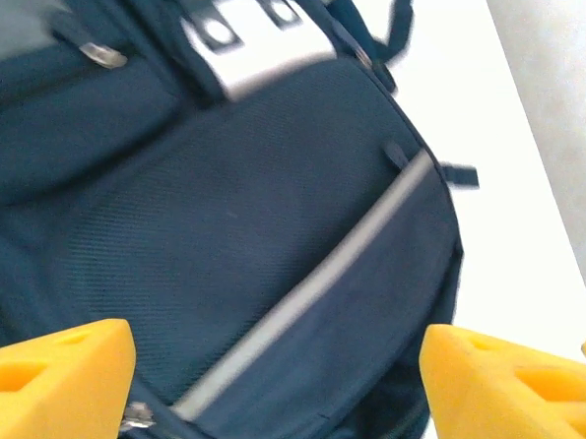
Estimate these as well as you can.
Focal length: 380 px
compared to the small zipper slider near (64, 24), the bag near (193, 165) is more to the right in this shot.
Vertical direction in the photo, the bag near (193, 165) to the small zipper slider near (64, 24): up.
